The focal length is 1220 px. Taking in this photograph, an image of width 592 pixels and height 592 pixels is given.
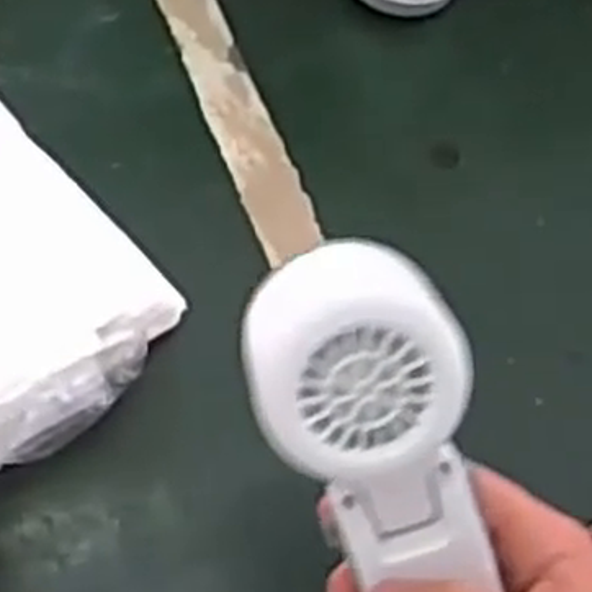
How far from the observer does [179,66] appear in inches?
22.50

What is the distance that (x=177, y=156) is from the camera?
1.799 feet

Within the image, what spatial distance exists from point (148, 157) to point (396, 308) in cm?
24.1

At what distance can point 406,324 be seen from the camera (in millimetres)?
331

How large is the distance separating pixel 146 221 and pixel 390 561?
218 mm

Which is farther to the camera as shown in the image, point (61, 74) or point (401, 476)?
point (61, 74)

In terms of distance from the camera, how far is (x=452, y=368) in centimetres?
33.5

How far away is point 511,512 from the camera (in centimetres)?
37.9

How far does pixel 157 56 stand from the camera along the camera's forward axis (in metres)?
0.573

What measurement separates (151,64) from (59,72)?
0.043m

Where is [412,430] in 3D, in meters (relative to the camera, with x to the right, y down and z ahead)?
(0.032, 0.037, 0.339)

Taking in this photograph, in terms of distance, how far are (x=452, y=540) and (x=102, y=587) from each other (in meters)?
0.161

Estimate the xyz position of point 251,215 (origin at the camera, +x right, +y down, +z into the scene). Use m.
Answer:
(-0.020, -0.035, 0.538)

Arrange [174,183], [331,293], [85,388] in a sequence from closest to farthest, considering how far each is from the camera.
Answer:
1. [331,293]
2. [85,388]
3. [174,183]

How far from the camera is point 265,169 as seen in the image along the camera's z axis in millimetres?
550

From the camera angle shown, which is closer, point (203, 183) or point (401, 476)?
point (401, 476)

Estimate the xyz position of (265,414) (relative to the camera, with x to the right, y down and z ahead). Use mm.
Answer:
(-8, 33, 335)

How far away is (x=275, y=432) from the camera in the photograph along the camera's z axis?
336 mm

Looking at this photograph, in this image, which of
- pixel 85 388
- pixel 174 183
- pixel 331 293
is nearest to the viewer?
pixel 331 293

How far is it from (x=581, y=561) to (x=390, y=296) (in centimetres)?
10.7

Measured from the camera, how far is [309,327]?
0.330m

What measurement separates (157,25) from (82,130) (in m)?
0.070
